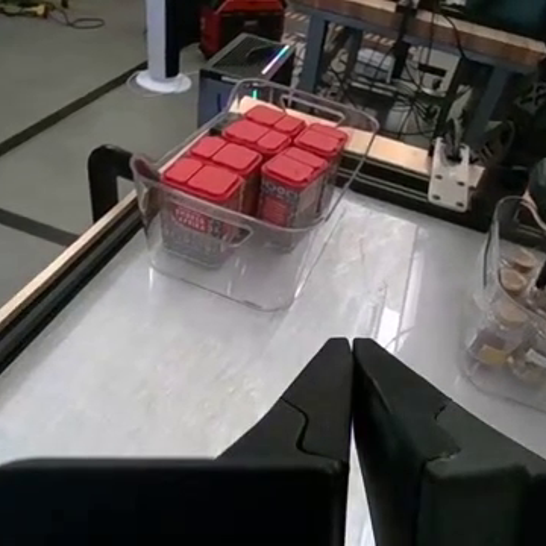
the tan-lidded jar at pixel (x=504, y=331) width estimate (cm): 3.5
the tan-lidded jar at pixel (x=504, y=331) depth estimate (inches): 17.1
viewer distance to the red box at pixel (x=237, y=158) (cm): 48.2
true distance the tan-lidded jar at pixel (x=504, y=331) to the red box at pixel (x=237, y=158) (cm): 29.7
